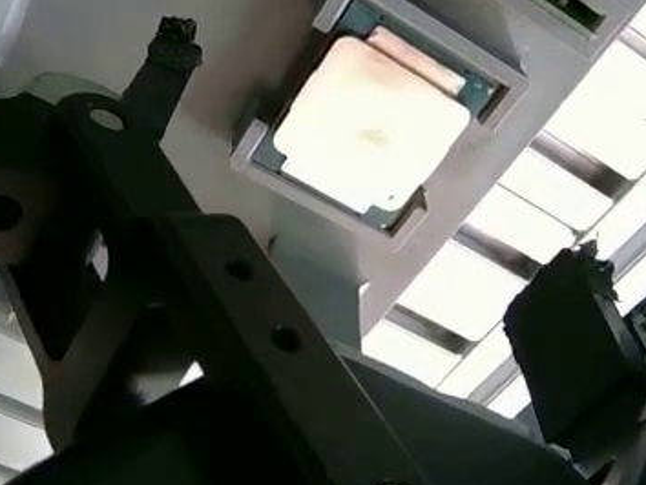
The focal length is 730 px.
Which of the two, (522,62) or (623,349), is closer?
(623,349)

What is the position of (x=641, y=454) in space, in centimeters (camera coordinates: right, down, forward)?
(4.0, 2.7, 9.1)

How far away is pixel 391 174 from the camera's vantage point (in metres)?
0.20

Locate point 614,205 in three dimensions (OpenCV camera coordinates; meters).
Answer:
(0.094, -0.012, 0.233)

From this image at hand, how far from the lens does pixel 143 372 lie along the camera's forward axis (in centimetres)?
9.6

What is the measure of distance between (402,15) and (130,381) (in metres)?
0.12

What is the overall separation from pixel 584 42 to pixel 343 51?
0.191 feet

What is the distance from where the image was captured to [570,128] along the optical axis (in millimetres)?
217

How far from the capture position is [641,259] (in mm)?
244

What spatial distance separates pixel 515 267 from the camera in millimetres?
249

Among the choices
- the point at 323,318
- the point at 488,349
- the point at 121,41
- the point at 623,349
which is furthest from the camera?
the point at 488,349

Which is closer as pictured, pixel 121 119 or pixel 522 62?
pixel 121 119

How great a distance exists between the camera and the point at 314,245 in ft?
0.76

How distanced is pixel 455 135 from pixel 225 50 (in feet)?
0.22

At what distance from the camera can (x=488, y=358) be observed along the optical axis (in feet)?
0.88

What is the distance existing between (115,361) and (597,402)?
3.06 inches

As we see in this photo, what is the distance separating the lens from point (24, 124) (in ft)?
0.32

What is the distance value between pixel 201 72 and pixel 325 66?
39mm

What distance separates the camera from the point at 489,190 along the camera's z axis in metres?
0.23

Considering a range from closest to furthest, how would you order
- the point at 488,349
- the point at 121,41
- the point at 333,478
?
the point at 333,478
the point at 121,41
the point at 488,349

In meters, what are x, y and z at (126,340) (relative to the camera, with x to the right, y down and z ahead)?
(-0.025, 0.012, 0.092)

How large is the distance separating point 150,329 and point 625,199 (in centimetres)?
18.6

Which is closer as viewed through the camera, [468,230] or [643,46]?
[643,46]
